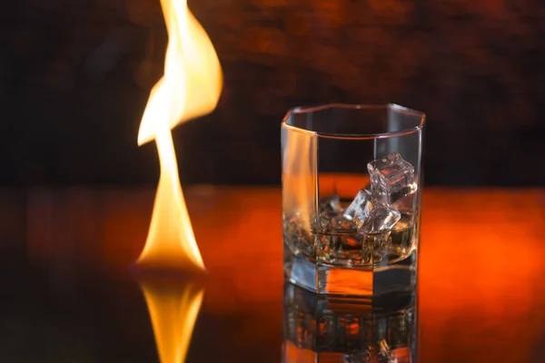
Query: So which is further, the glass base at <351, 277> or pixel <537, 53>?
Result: Pixel <537, 53>.
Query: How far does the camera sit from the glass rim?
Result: 77.1 centimetres.
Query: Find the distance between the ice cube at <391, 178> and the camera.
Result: 70.3 centimetres.
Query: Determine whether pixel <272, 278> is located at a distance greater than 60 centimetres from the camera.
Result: Yep.
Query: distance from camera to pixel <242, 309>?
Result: 71.9 centimetres.
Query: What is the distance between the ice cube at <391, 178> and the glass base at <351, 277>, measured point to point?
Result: 5.8 centimetres.
